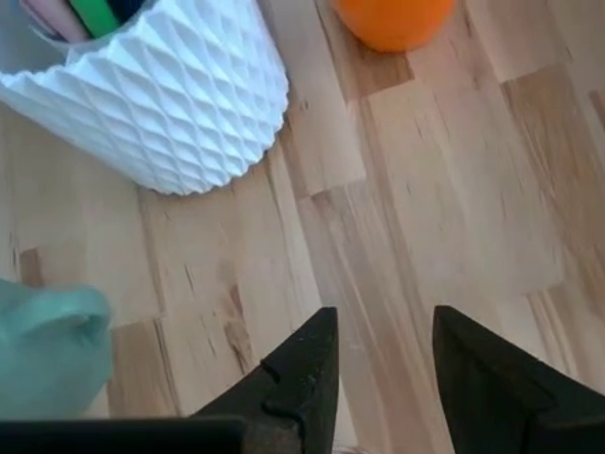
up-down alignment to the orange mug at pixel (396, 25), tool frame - Up: 8.5 cm
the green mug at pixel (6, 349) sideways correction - Left: 14.7 cm
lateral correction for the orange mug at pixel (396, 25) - Right: 1.5 cm
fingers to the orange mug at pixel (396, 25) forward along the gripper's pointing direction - 17.0 cm
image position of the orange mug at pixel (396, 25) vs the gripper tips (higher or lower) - Higher
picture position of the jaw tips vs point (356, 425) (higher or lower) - Higher
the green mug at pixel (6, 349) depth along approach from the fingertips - 5.5 cm
